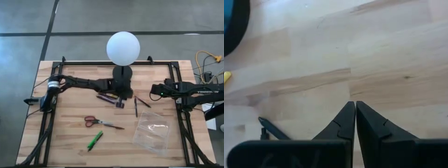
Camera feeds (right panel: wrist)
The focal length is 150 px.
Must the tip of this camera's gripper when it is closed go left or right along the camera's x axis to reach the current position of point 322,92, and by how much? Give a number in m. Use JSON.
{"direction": "left", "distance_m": 0.034}

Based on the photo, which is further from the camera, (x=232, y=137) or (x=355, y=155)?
(x=232, y=137)

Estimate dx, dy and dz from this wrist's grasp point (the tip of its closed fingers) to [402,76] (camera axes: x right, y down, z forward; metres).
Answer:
(0.059, -0.027, 0.059)

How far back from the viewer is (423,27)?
163 mm

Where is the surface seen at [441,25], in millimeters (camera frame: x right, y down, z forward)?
(113, -63, 157)

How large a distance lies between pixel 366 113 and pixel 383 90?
9.7cm

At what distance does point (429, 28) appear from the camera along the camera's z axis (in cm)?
16.0

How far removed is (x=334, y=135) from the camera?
0.061 m

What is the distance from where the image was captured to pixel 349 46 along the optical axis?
0.624 ft

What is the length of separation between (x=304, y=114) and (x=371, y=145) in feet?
0.485

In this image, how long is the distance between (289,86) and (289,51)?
5.0 cm

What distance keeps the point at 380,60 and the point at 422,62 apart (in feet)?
0.150

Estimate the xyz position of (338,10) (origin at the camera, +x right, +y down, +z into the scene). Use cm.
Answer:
(0.4, -9.6, 19.8)

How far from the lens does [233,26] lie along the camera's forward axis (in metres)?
0.232

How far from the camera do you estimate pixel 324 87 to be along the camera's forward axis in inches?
7.83

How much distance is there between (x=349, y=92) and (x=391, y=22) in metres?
0.097

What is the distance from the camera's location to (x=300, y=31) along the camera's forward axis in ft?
0.709

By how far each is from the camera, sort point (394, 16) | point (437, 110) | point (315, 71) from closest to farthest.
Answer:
point (437, 110), point (394, 16), point (315, 71)

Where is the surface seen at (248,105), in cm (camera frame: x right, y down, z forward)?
(-13.5, 3.3, 24.1)

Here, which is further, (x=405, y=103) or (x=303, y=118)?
(x=303, y=118)

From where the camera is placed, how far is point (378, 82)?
17.6 centimetres

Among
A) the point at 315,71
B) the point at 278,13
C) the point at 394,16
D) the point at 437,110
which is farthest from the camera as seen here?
the point at 278,13

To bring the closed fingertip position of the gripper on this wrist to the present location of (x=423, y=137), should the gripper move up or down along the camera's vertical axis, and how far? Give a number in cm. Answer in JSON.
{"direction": "down", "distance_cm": 3.9}

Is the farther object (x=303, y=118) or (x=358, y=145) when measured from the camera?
(x=303, y=118)

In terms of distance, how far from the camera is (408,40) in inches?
6.58

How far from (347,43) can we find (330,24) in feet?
0.119

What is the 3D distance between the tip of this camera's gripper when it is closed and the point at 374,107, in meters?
0.074
